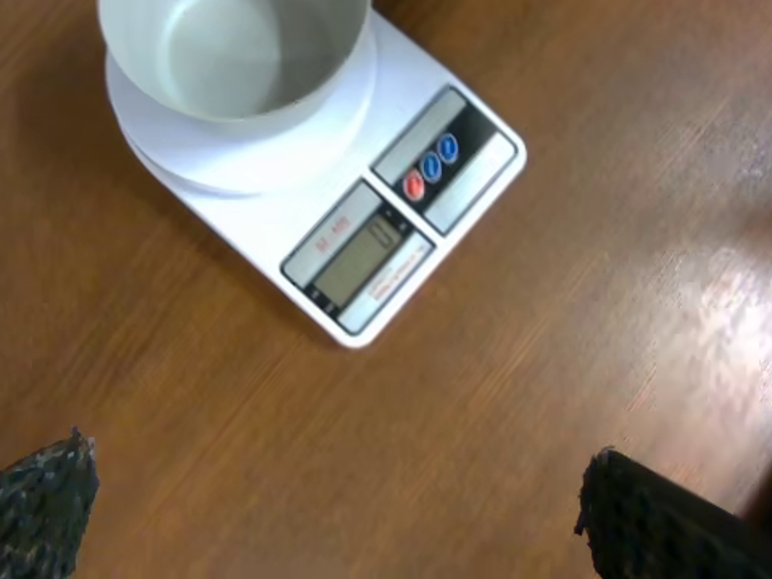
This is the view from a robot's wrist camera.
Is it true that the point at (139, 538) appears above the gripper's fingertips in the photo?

No.

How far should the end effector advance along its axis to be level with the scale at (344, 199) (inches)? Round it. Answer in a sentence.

In the gripper's forward direction, the gap from the tips to the scale at (344, 199) measures 8 in.

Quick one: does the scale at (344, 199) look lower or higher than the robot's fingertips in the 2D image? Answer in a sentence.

The scale at (344, 199) is higher in the 2D image.

